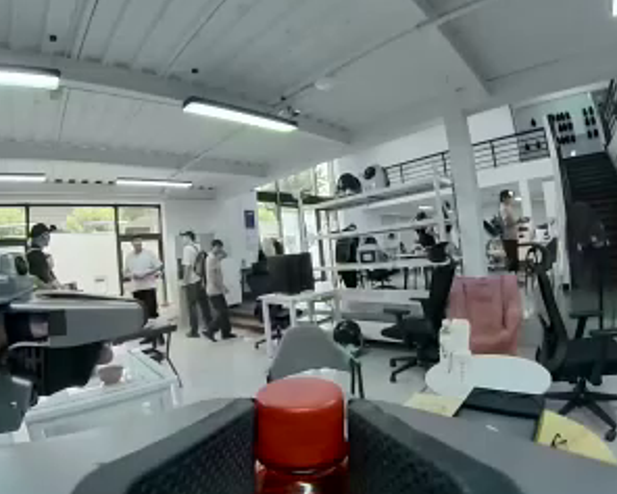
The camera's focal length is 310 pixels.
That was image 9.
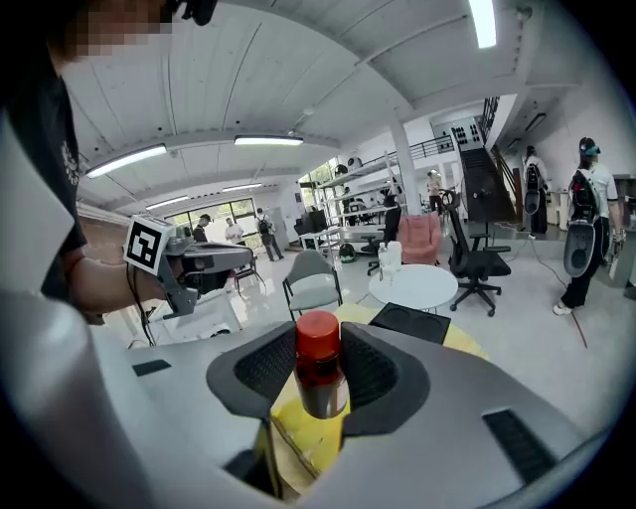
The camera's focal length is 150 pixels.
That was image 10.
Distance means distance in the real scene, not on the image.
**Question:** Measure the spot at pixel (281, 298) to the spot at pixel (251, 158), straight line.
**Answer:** 10.9 ft

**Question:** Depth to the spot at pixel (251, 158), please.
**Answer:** 10.4 ft

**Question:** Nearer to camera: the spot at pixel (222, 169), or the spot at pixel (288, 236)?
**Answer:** the spot at pixel (222, 169)

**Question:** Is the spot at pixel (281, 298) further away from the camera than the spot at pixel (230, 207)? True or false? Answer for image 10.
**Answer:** false

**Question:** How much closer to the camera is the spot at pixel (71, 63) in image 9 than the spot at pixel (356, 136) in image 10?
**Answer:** 3.4 ft

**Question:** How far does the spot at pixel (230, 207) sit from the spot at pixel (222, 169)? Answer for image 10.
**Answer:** 6.3 ft

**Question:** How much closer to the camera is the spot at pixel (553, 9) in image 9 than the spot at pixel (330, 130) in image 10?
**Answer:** 3.4 ft

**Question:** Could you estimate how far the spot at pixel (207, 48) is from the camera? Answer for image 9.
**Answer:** 7.1 ft

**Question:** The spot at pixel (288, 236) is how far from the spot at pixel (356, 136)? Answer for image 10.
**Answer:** 13.5 ft

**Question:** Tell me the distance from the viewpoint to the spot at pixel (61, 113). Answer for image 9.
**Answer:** 8.6 ft

